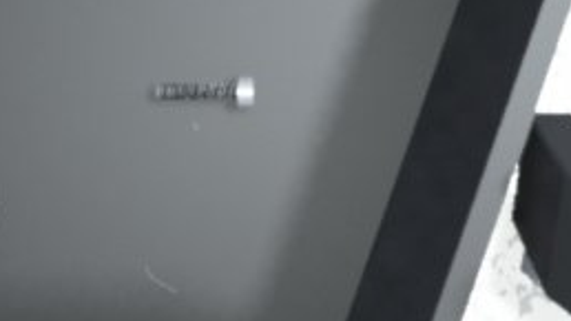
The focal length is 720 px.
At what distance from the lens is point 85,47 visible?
170mm

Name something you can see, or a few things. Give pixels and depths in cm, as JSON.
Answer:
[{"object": "bolt", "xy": [213, 91], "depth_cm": 16.7}]

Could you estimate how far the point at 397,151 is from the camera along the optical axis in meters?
0.176

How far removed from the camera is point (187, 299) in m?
0.177

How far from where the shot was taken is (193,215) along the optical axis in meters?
0.175
